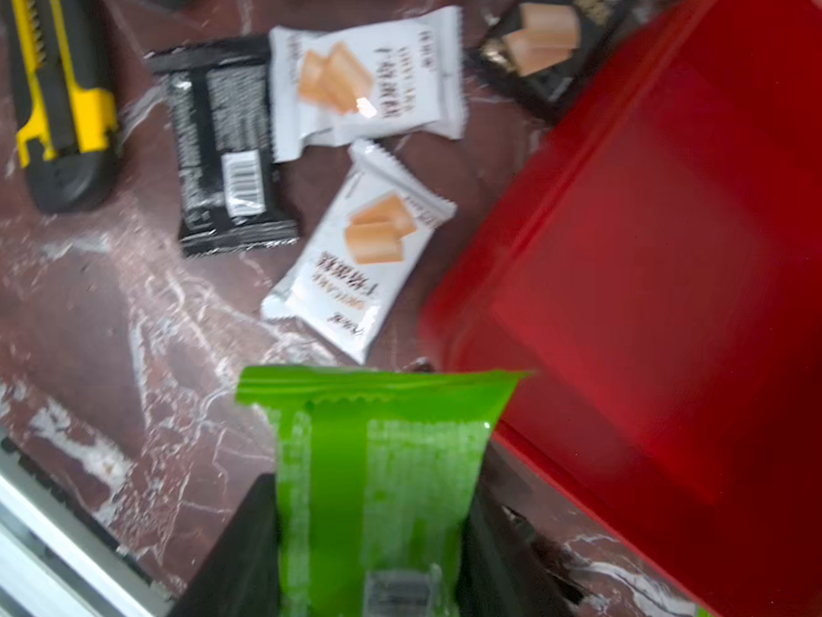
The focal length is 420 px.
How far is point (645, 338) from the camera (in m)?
0.21
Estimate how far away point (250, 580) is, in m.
0.07
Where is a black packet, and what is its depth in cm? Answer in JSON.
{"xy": [212, 77], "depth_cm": 18.1}
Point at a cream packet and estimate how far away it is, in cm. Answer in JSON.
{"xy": [341, 286], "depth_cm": 19.1}
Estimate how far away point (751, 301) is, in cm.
21.0
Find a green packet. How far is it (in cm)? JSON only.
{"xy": [382, 438], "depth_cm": 7.5}
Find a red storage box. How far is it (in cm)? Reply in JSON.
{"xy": [717, 263], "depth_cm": 20.7}
